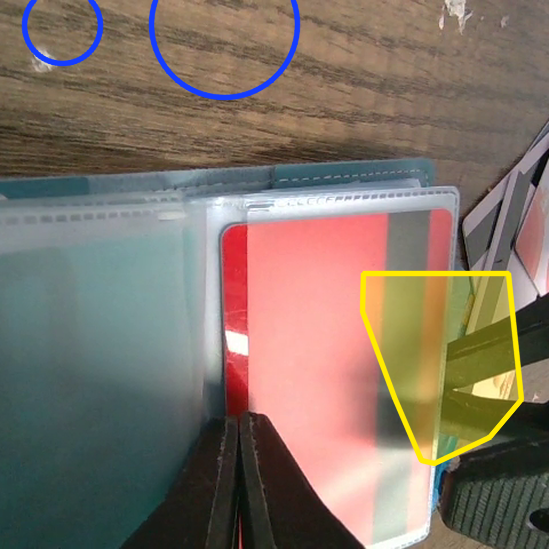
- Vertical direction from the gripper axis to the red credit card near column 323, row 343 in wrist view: Up.
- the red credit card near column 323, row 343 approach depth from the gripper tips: 0.008 meters.
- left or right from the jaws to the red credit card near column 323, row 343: Right.
